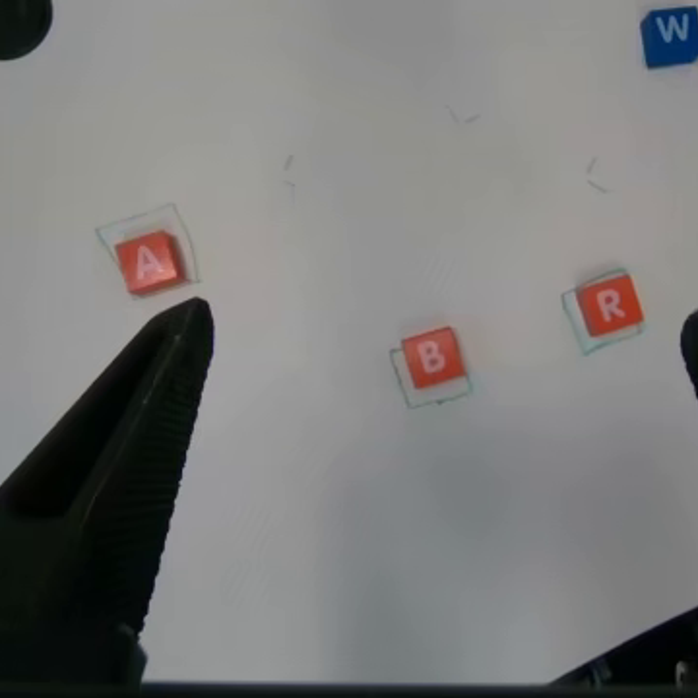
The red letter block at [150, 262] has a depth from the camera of 35.6 cm.
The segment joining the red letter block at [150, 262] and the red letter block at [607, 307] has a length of 26.4 cm.
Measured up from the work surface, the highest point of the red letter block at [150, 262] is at 1.5 cm.
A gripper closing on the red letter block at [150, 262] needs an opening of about 3.3 cm.
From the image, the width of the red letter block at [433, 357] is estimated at 3.1 cm.
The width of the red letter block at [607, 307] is 3.4 cm.
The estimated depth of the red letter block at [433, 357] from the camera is 35.9 cm.
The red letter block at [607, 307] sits 36.4 cm from the camera.
